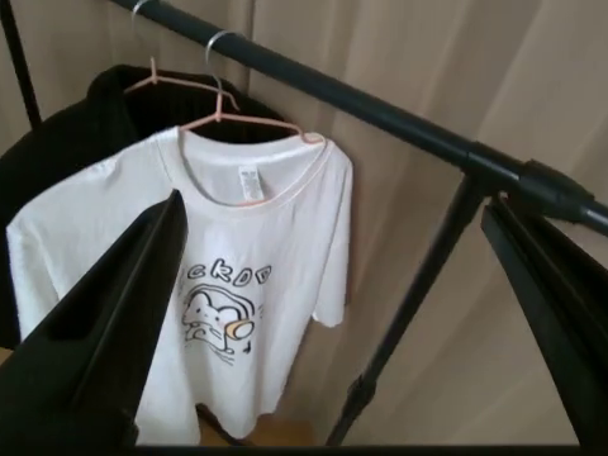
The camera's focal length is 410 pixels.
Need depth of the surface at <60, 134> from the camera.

~0.498 m

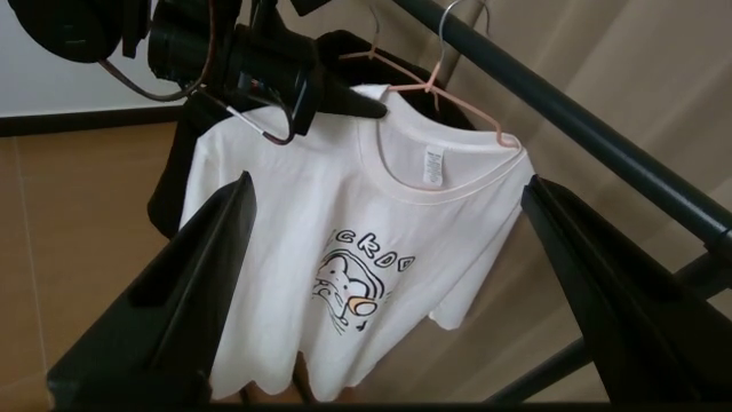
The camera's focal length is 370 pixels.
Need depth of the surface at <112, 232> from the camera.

~1.284 m

